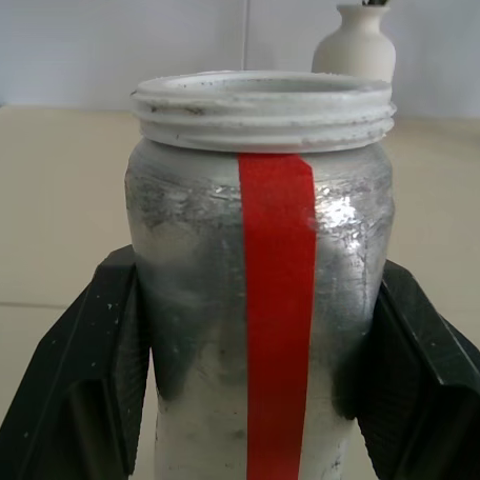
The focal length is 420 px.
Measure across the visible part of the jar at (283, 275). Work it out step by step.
True span ≈ 4.1 cm
Endpoints: (138, 275), (381, 275)
Apparent span = 381 − 138 = 243 px
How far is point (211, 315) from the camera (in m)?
0.064
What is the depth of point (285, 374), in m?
0.066
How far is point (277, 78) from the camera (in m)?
0.087
